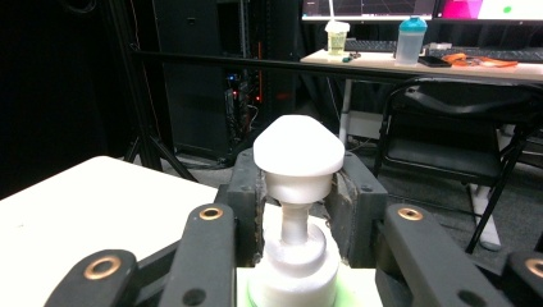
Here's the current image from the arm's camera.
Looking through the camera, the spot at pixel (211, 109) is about 1.627 m away.
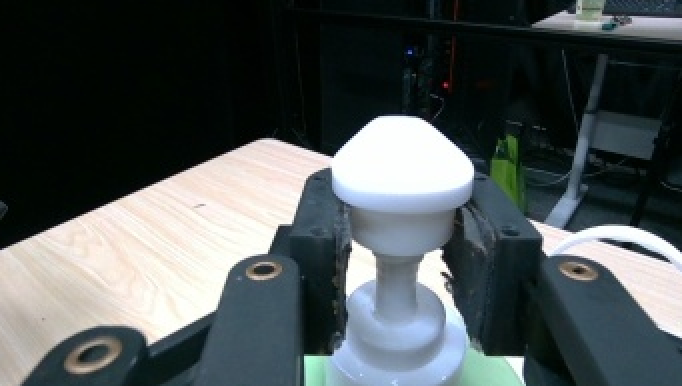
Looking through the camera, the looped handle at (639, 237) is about 0.232 m away.
